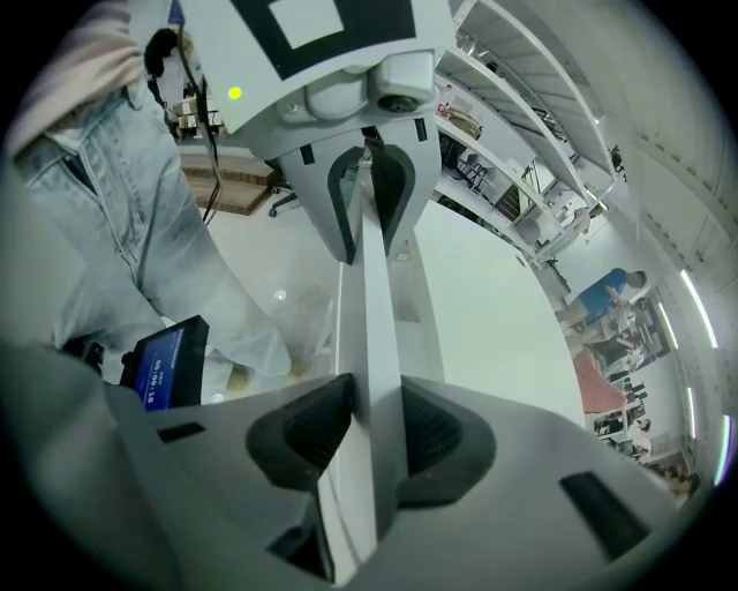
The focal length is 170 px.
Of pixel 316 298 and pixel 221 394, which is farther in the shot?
pixel 316 298

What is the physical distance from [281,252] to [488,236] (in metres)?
1.179

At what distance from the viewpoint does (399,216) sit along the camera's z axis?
12.4 centimetres

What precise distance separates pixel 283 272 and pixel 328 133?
3.607ft

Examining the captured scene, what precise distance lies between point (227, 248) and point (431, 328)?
1321mm

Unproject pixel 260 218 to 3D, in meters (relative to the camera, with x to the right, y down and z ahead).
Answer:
(-0.878, -0.558, 1.189)

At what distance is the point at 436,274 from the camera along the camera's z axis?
285 mm

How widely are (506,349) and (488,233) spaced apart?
438 mm

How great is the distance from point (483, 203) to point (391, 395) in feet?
6.537

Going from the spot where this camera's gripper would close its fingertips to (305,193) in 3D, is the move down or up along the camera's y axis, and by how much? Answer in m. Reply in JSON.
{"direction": "up", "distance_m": 0.112}

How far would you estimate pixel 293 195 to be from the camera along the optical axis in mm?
1266

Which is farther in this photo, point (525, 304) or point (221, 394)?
point (221, 394)

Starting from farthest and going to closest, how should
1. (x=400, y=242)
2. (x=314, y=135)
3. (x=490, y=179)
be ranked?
1. (x=490, y=179)
2. (x=400, y=242)
3. (x=314, y=135)

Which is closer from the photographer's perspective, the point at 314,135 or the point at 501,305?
the point at 314,135

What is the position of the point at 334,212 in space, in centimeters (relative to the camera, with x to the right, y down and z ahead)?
(-2.4, -5.1, 11.0)

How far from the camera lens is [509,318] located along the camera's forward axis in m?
0.310

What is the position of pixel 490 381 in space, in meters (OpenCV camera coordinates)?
(0.182, 0.140, 0.213)

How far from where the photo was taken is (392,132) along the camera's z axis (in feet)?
0.267

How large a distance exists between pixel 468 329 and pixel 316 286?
0.965 m

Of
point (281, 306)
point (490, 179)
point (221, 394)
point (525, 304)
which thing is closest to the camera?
point (525, 304)

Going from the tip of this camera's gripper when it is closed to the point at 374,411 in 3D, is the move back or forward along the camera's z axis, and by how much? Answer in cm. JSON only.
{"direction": "back", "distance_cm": 2.2}

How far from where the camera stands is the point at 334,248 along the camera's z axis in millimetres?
135

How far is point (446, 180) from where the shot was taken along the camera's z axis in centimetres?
127.8

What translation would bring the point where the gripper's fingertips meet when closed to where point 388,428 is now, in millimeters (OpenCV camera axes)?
(17, 24, -27)

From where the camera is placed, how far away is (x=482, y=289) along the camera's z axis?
0.322m

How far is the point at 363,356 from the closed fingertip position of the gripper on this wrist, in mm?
10

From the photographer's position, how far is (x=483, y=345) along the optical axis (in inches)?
9.44
